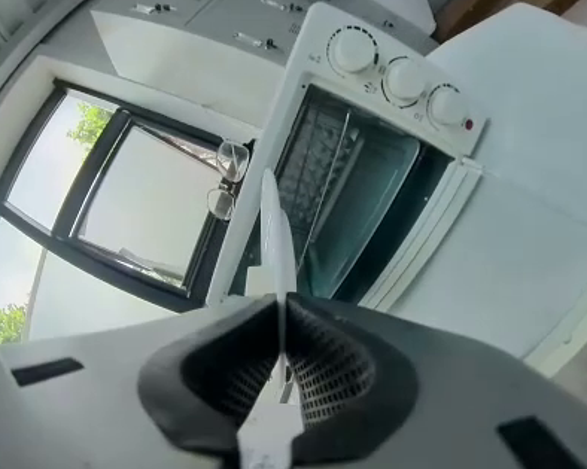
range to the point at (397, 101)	198 mm
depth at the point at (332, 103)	218 mm
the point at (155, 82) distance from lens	799 mm
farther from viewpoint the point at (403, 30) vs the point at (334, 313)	the point at (403, 30)
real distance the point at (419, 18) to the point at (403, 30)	229 mm
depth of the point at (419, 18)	857 mm
